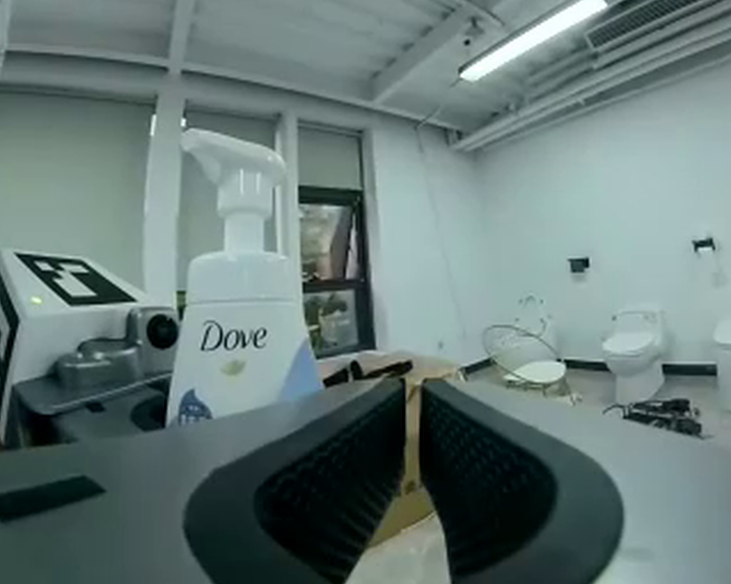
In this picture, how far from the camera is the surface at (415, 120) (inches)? ~131.2 in.
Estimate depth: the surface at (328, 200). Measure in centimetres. ~310.1 cm.
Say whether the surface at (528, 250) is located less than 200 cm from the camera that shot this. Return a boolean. False
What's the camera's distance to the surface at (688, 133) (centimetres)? ~180.8 cm.
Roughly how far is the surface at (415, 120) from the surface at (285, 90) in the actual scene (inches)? ~57.8 in.
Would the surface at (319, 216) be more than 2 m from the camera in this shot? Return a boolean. True
